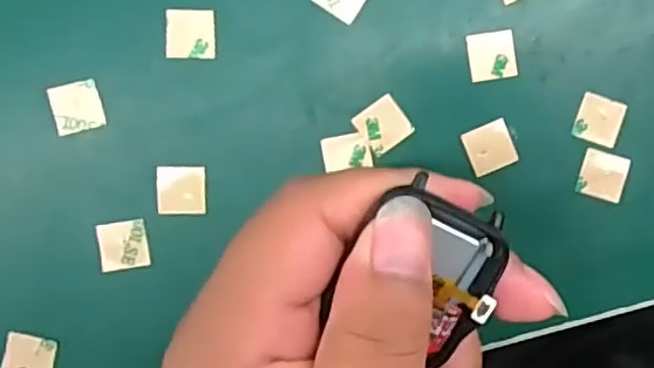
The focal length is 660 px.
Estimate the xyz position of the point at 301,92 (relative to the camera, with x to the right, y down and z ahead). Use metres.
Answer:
(-0.007, -0.031, 0.222)

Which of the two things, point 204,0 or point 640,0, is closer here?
point 640,0

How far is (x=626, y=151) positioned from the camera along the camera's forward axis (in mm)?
207

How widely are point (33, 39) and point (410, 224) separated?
0.147m

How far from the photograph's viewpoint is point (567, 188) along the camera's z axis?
211mm

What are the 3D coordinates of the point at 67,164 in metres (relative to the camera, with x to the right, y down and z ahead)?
(-0.081, -0.007, 0.235)

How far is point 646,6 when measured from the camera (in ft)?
0.655

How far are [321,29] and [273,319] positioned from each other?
102 mm

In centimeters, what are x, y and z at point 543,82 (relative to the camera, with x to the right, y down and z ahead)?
(7.2, -3.4, 20.9)

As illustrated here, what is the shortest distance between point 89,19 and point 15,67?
28 mm

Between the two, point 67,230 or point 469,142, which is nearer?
point 469,142

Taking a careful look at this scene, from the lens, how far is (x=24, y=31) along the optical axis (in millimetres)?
232

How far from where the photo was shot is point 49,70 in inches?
9.22

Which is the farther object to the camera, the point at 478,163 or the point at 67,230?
the point at 67,230

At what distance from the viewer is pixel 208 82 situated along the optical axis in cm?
22.5

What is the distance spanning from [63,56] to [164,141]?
0.041 meters

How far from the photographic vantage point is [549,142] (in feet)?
0.692

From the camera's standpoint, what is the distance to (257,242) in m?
0.160

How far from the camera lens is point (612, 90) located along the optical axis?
0.673 feet

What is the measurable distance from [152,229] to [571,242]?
0.138m

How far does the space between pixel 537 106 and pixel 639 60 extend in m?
0.038
